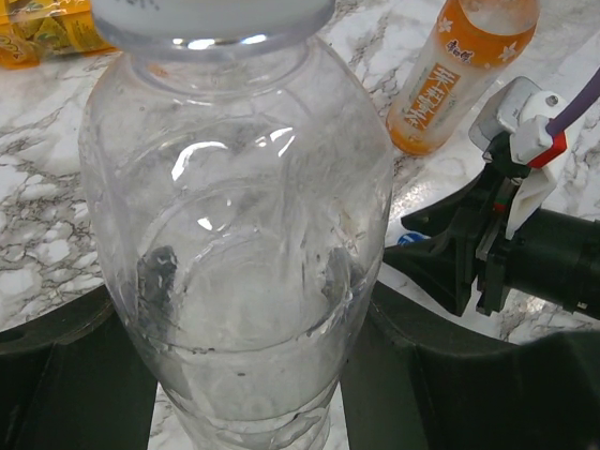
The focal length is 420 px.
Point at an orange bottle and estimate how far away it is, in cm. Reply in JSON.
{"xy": [485, 24], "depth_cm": 27.3}
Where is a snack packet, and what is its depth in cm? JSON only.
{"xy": [26, 6], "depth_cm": 41.9}
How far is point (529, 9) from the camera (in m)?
0.267
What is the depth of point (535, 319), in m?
0.381
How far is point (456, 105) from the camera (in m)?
0.342
